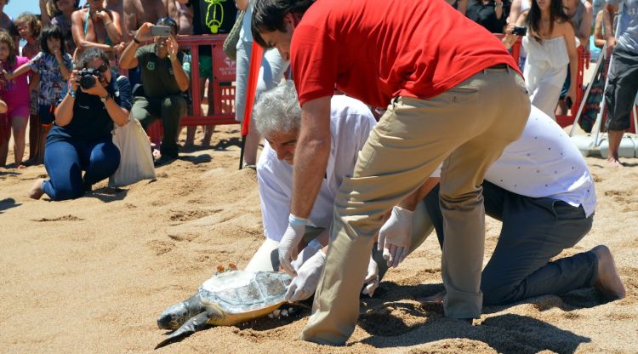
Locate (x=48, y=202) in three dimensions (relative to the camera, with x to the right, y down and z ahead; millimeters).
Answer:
(-1929, 179, 5484)

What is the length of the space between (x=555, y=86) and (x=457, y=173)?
12.3ft

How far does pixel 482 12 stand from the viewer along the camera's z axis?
7.79m

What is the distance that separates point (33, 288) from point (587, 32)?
5621 millimetres

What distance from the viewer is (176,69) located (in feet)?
21.9

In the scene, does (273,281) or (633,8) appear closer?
(273,281)

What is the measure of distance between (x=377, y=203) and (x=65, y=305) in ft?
5.34

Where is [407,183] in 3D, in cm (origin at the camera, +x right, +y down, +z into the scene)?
(27, 2, 238)

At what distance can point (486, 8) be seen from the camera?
7812mm

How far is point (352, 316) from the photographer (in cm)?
248

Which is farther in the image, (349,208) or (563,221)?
(563,221)

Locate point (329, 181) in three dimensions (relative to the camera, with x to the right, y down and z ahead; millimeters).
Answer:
(42, 19, 3068)

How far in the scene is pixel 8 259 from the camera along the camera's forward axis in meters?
4.02

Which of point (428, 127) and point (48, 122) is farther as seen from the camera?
point (48, 122)

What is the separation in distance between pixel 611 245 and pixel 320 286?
1938mm

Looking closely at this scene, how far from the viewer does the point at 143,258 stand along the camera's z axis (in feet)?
12.8

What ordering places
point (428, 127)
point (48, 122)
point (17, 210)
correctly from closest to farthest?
point (428, 127)
point (17, 210)
point (48, 122)

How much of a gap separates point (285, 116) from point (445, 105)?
0.67m

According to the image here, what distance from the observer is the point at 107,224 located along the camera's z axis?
4.65 meters

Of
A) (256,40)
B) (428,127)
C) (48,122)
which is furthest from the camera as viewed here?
(48,122)

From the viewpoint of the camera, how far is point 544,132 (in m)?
2.96

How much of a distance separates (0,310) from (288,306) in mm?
1281

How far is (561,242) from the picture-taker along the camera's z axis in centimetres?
300
